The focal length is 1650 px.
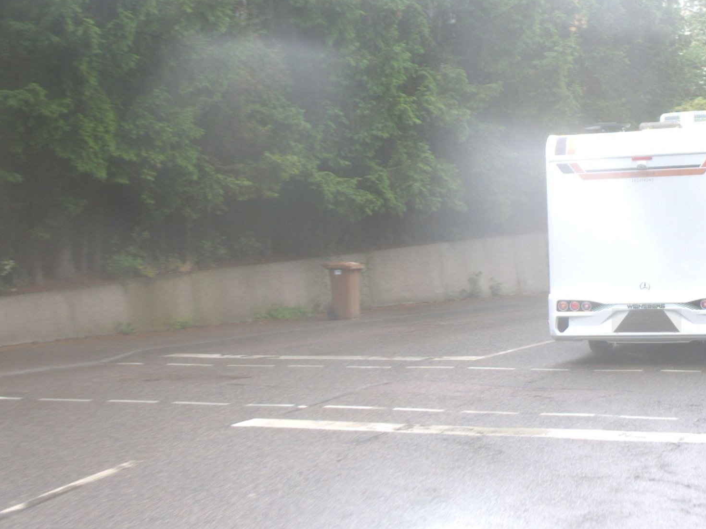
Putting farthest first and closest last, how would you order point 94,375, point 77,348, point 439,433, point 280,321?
point 280,321 > point 77,348 > point 94,375 > point 439,433

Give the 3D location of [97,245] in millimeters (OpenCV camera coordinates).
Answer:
(-3724, -269, 24124)

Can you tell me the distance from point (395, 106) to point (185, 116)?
5868 mm

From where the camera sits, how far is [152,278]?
24647 mm

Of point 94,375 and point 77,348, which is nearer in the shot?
point 94,375

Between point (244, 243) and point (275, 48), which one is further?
point (244, 243)

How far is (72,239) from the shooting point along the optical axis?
2324 centimetres

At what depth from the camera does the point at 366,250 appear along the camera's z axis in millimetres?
30787

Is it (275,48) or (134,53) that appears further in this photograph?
(275,48)

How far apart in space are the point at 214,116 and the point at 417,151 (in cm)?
542

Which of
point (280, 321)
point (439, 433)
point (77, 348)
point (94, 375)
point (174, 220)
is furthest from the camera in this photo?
point (280, 321)

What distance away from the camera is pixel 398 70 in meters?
28.4

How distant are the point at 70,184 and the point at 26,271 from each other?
134 cm

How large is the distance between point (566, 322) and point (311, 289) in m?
11.0

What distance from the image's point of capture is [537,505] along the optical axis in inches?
374

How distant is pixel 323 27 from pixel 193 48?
196 inches

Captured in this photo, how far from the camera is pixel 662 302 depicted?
17637 mm

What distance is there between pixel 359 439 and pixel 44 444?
2300mm

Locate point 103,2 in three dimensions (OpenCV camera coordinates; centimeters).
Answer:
(-339, -355, 2249)

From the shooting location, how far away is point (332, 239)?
3014 centimetres

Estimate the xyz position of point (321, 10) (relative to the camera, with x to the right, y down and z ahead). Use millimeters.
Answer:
(-528, -4275, 27887)

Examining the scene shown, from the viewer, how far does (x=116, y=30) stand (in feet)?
74.1

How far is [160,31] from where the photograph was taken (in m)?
23.3
